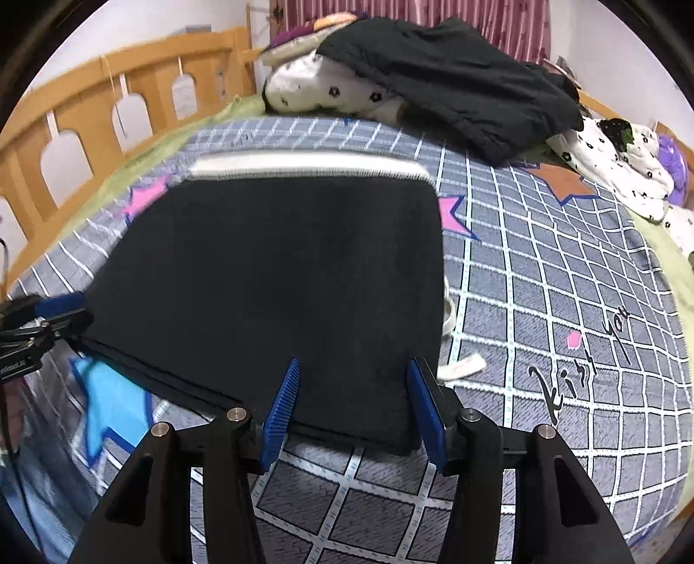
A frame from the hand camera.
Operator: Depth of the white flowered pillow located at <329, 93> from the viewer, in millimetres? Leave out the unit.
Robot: 476
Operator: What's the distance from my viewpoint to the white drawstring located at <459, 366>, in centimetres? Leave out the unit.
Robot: 16
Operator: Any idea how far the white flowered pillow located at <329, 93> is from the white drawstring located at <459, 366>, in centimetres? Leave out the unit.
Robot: 61
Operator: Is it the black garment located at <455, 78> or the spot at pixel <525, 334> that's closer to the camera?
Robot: spot at pixel <525, 334>
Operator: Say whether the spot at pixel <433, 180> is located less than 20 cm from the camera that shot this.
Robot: No
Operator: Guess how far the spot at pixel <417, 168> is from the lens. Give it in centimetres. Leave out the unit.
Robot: 22
